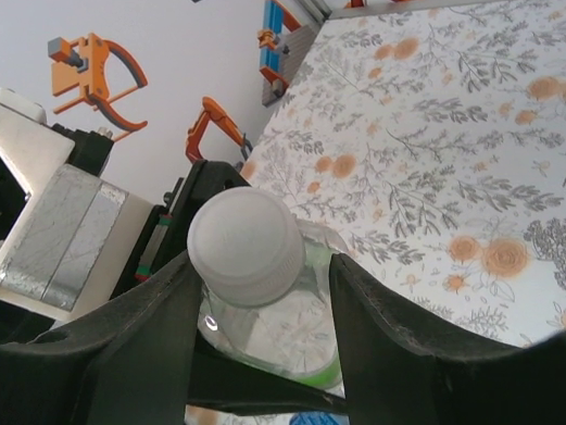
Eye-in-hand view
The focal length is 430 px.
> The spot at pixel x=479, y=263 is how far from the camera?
The spot at pixel x=479, y=263 appears at a camera distance of 17.3 inches.
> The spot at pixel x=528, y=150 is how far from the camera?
The spot at pixel x=528, y=150 appears at a camera distance of 17.9 inches.
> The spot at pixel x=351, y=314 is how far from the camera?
The spot at pixel x=351, y=314 appears at a camera distance of 4.3 inches.
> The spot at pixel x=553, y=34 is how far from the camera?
The spot at pixel x=553, y=34 appears at a camera distance of 19.4 inches.
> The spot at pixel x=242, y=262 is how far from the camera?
The spot at pixel x=242, y=262 appears at a camera distance of 4.5 inches.
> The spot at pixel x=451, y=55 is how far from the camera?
The spot at pixel x=451, y=55 appears at a camera distance of 22.7 inches.
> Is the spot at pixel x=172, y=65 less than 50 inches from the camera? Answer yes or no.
Yes.
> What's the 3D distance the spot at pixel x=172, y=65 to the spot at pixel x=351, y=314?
The direct distance between the spot at pixel x=172, y=65 and the spot at pixel x=351, y=314 works out to 28.0 inches.
